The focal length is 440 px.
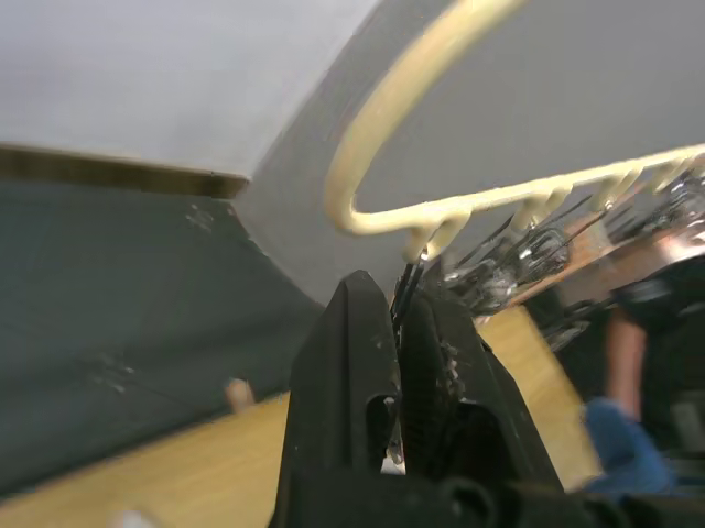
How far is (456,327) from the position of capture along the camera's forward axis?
7.4 cm

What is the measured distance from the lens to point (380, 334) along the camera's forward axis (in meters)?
0.069

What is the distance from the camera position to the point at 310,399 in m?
0.063

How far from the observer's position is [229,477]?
26.6 cm

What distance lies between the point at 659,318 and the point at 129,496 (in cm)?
103.5

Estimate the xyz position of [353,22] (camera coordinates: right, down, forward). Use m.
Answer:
(0.007, -0.526, 0.919)

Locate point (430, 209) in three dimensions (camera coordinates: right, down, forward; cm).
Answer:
(1.5, -1.1, 8.3)

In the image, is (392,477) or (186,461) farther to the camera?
(186,461)

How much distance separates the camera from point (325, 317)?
0.076m

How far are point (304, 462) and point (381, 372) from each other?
0.054ft

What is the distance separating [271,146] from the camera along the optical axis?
1.198 meters

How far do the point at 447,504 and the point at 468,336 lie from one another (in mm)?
29

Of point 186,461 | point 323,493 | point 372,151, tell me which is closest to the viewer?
point 323,493

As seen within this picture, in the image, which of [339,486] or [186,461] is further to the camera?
[186,461]

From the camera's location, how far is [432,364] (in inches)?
2.76

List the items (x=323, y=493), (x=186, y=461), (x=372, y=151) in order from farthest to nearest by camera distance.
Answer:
(x=186, y=461) → (x=372, y=151) → (x=323, y=493)

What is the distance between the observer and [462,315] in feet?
0.253

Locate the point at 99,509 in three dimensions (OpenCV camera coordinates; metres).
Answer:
(-0.130, 0.125, 0.224)

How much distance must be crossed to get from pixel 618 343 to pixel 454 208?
3.075 ft

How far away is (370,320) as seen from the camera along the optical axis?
0.072 meters

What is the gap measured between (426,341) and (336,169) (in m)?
0.033

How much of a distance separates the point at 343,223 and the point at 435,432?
0.039 m
